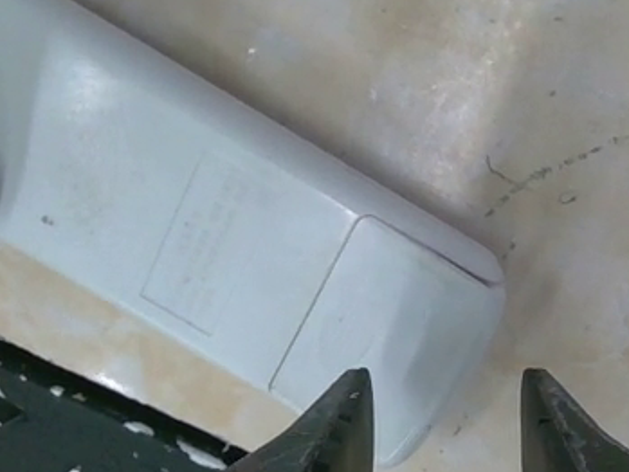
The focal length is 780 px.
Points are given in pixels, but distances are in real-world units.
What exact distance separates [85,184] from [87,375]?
62 mm

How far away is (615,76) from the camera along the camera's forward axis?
150mm

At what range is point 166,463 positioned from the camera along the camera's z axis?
21.2cm

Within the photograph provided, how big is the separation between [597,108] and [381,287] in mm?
57

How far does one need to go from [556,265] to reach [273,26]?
0.080 meters

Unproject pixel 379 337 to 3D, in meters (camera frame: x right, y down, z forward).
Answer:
(0.014, 0.021, 0.163)

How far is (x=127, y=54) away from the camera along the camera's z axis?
0.561ft

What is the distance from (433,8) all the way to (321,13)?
0.024m

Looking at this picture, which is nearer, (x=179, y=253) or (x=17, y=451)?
(x=179, y=253)

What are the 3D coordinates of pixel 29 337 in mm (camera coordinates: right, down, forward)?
(-72, 27, 218)

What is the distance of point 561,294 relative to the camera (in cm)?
16.5

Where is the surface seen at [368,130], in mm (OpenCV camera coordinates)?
(12, -23, 172)

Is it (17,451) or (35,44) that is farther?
(17,451)

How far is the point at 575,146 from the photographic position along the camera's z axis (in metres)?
0.157

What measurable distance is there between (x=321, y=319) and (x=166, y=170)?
0.145ft

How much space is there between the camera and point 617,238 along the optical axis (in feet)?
0.517

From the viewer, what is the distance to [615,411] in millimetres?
167

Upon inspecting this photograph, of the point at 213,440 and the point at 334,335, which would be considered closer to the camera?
the point at 334,335

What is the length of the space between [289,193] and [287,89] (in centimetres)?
2.7

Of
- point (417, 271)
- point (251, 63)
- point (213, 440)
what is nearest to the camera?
point (417, 271)

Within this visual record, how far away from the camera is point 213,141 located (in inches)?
6.50

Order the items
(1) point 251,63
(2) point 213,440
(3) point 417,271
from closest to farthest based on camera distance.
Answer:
(3) point 417,271
(1) point 251,63
(2) point 213,440

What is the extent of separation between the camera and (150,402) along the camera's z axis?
0.211 m
